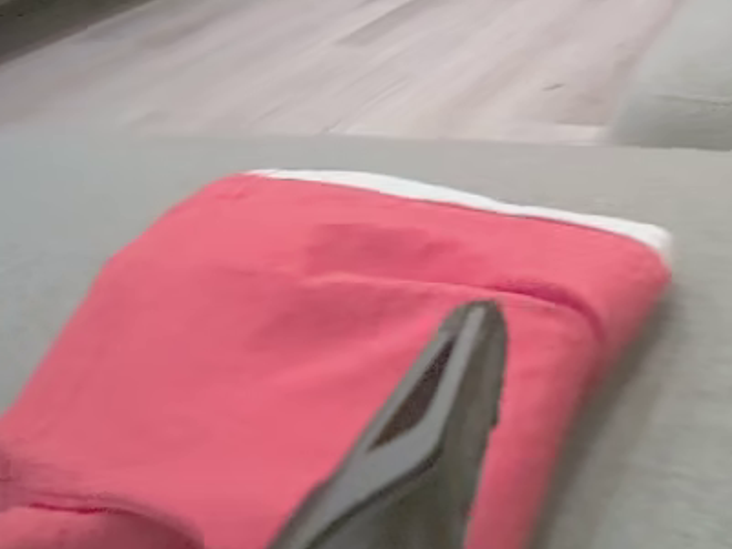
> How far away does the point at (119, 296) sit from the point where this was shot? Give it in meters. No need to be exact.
Depth: 0.29 m.
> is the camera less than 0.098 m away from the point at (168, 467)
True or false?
false
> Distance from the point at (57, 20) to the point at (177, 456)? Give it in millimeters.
approx 2567 mm
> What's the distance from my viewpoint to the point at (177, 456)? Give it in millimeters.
The point at (177, 456) sits about 229 mm away.
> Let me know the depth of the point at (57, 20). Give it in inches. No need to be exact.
The depth is 102 in.
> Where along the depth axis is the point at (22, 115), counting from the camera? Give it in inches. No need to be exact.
Roughly 78 in.
